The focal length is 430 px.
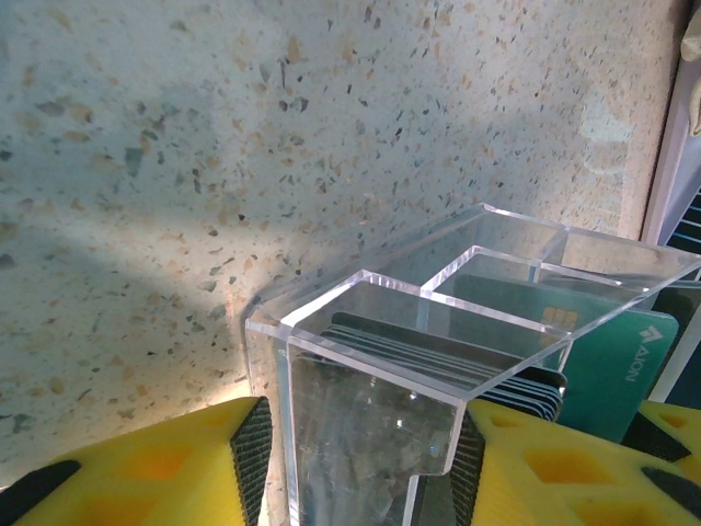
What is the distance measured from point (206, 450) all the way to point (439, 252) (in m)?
0.086

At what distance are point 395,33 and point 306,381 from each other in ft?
0.257

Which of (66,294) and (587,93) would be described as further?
(587,93)

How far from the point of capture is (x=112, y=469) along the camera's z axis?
2.40 inches

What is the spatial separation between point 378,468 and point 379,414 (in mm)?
16

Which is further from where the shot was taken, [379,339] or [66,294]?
[379,339]

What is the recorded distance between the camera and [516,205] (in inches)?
6.72

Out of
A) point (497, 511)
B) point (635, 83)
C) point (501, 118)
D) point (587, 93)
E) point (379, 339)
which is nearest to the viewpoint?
point (497, 511)

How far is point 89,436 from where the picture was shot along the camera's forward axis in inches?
3.13

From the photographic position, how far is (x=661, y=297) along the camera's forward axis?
123mm

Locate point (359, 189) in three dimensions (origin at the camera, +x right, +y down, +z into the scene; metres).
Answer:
(0.002, -0.018, 0.104)

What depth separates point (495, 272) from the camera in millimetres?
124

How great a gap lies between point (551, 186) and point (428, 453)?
146 mm

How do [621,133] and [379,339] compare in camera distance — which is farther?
[621,133]

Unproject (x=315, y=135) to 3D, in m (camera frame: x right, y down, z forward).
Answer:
(-0.007, -0.026, 0.088)

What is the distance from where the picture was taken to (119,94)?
0.200 ft

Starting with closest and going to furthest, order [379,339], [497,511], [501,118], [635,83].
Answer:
[497,511], [379,339], [501,118], [635,83]

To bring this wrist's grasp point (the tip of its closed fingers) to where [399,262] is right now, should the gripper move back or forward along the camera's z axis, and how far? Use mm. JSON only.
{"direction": "forward", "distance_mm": 28}

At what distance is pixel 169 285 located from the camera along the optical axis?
0.258 feet

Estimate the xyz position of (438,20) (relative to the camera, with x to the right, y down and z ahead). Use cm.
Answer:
(2.1, -5.7, 10.0)

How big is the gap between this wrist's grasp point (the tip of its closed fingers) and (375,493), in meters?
0.021

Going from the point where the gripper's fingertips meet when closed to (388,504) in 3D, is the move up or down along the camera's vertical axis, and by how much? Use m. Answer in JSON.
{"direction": "down", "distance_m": 0.022}

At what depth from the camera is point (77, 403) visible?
7.5 cm

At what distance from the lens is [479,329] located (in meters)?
0.101

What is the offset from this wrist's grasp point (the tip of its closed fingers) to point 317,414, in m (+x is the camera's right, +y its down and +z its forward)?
(-0.009, 0.000, 0.003)

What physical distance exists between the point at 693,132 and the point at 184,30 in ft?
1.054

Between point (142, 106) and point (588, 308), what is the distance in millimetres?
107
